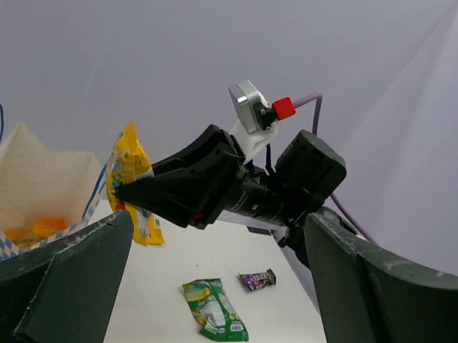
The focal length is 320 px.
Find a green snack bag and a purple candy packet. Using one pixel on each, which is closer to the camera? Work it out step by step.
Green snack bag: at (212, 308), depth: about 73.1 cm
Purple candy packet: at (258, 280), depth: about 93.0 cm
Comparison: 73.1 < 93.0
Closer to the camera: green snack bag
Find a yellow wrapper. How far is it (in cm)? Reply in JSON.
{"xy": [130, 166], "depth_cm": 30.6}
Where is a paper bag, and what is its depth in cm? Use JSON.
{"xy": [31, 183], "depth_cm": 55.7}
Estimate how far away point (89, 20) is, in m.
0.640
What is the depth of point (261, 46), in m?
0.791
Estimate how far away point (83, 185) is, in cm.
57.6
